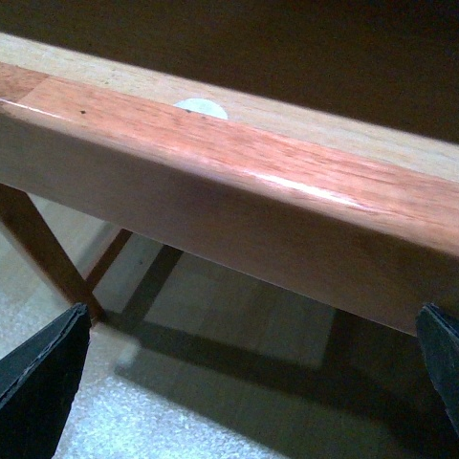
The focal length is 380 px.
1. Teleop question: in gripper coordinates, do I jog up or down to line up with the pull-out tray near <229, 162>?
up
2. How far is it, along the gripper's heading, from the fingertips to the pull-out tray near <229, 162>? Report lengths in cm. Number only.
1.5
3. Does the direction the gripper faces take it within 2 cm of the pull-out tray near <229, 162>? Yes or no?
no
